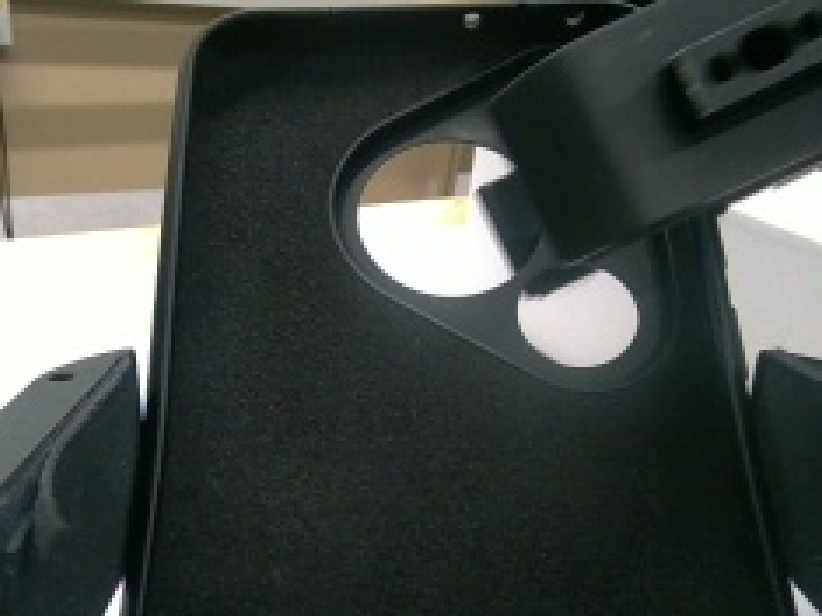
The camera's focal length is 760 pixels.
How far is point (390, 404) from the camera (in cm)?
8.8
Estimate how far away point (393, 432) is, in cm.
8.7
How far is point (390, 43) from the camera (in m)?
0.108
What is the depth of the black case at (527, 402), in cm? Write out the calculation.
Physical size ≈ 6.7 cm
Opposite edges: (152, 402), (743, 402)
Size in pixels = 743 - 152 = 591 px
Depth = focal length · physical size / size in pixels = 760 · 6.7 / 591 = 8.6 cm
